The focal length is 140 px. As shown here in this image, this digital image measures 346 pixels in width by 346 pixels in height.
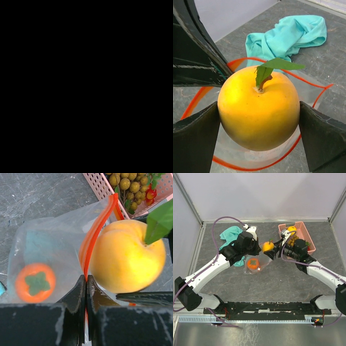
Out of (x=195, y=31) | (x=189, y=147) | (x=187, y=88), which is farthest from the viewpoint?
(x=187, y=88)

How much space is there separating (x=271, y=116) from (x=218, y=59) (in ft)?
0.266

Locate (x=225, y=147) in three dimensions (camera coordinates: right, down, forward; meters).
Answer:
(-0.089, 0.161, 0.368)

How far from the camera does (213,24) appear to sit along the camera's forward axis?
2.196ft

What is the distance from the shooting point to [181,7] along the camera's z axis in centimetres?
11.0

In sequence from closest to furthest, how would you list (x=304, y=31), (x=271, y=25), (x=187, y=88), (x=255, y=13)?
(x=304, y=31)
(x=187, y=88)
(x=271, y=25)
(x=255, y=13)

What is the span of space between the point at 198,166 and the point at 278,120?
0.204 feet

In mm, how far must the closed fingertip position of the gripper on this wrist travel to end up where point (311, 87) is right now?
282

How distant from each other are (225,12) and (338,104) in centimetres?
62.2

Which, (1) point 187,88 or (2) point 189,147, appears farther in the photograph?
(1) point 187,88

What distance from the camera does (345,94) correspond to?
0.353m

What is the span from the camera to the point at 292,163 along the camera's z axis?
306 millimetres

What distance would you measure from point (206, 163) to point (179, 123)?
1.57 inches

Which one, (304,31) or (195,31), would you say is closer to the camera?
(195,31)

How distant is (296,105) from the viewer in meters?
0.117

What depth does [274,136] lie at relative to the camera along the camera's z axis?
10.8 centimetres

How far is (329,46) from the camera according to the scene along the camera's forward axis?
450 millimetres

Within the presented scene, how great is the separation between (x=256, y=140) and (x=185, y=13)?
0.118m

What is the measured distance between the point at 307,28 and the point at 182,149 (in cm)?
51.0

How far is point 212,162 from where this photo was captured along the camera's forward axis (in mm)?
357

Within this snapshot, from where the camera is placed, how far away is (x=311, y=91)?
38.5 centimetres

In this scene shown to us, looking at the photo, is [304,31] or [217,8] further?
[217,8]

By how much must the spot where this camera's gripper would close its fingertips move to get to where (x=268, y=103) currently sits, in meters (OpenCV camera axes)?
(0.007, -0.004, -0.044)

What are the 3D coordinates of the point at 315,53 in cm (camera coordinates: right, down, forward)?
(18.2, -10.5, 45.0)

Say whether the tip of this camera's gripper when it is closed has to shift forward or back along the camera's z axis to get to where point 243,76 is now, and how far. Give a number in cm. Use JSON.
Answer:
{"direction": "back", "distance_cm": 3.1}

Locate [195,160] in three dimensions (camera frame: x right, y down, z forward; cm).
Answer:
(-4.0, 4.6, 8.6)

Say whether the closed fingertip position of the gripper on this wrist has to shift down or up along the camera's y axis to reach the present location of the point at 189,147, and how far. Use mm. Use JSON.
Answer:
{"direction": "down", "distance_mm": 18}
